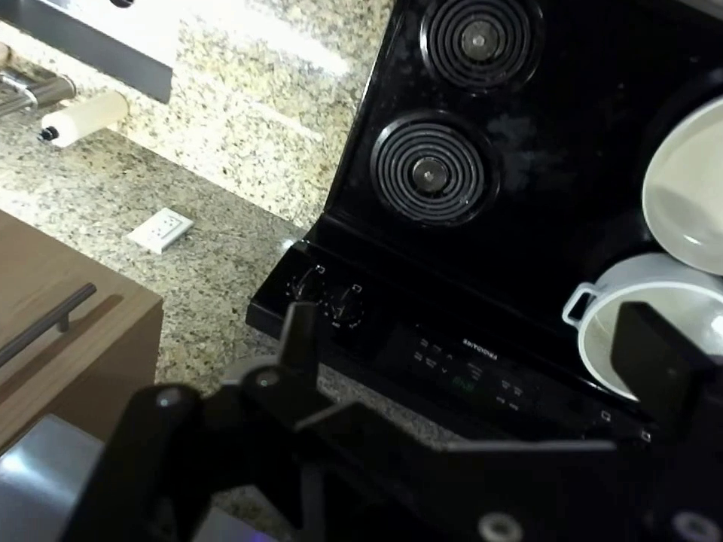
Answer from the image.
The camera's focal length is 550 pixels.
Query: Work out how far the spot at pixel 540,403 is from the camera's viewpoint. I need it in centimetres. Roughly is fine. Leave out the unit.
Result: 93
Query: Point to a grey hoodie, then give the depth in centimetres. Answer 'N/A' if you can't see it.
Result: N/A
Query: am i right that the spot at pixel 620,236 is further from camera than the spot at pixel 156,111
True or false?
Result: false
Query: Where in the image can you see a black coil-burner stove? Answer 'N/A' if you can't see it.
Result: 559,196
